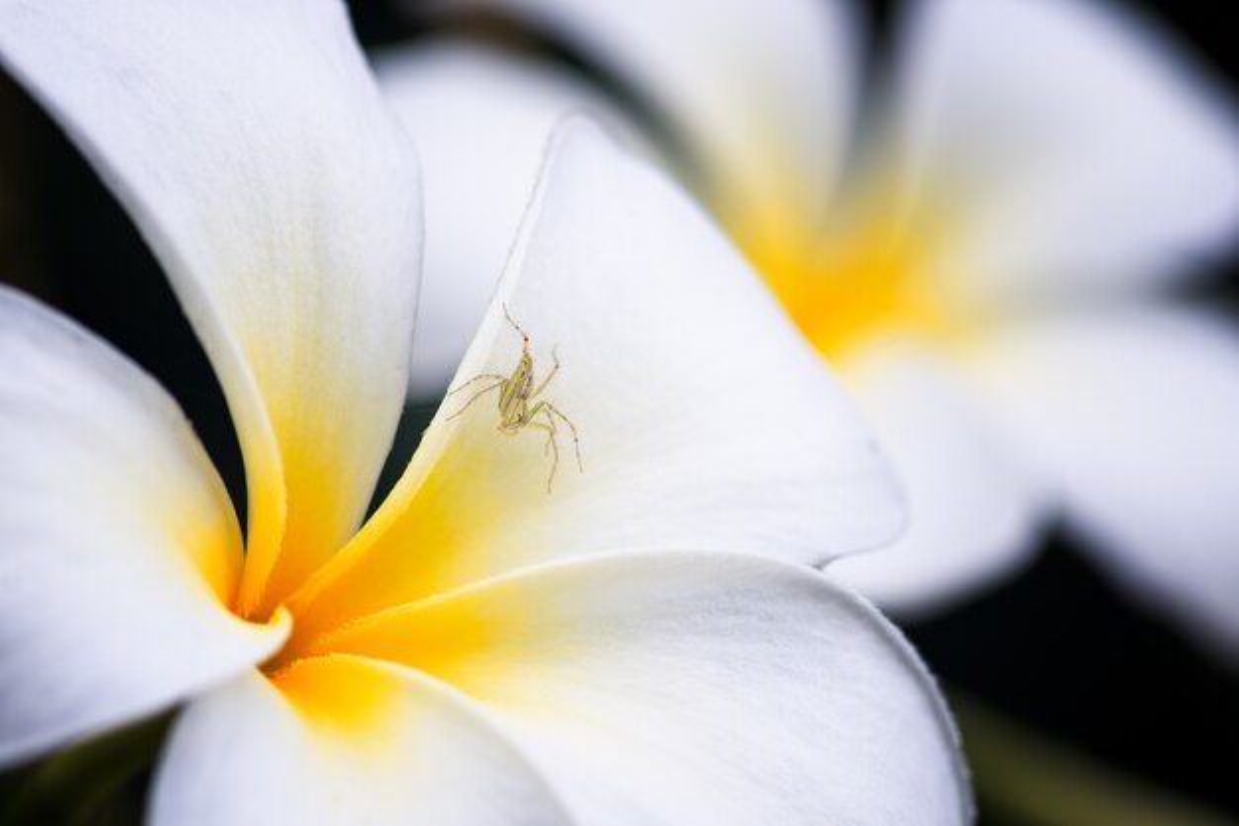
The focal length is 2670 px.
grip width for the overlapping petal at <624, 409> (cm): 3
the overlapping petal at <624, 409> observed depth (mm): 176
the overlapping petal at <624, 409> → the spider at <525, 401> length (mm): 8
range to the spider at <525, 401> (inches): 7
